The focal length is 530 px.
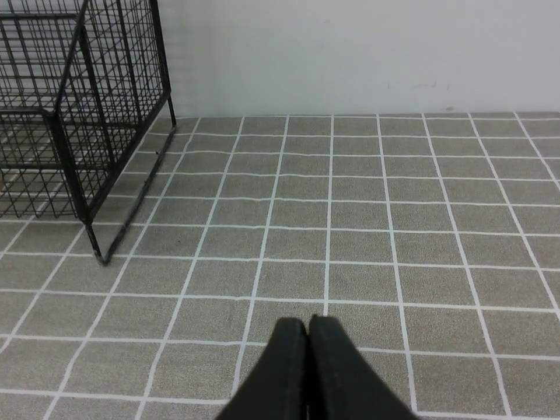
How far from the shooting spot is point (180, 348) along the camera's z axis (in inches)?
12.58

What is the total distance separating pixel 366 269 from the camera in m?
0.37

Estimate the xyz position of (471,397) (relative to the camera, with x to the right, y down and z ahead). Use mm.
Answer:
(103, 101, 283)

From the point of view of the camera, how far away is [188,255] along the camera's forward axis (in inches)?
15.53

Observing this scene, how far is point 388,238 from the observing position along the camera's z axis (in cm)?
40.2

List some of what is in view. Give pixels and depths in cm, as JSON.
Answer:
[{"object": "bench", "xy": [430, 233], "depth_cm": 40.6}]

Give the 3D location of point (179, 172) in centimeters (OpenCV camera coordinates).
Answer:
(-9.4, -3.5, 49.9)

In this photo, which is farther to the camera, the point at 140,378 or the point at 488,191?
the point at 488,191

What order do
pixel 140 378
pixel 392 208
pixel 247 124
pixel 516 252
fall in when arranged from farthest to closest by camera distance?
1. pixel 247 124
2. pixel 392 208
3. pixel 516 252
4. pixel 140 378

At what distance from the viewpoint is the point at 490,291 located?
0.35 metres

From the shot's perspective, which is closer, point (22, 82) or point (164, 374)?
point (164, 374)

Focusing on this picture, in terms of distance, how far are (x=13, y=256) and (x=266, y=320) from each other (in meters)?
0.20

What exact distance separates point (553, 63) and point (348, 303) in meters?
0.37

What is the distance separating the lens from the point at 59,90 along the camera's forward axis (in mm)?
332

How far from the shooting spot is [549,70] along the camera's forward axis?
546 millimetres

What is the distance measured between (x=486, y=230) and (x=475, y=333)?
0.11 meters

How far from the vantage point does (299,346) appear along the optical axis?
0.10 metres

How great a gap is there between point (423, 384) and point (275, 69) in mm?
377
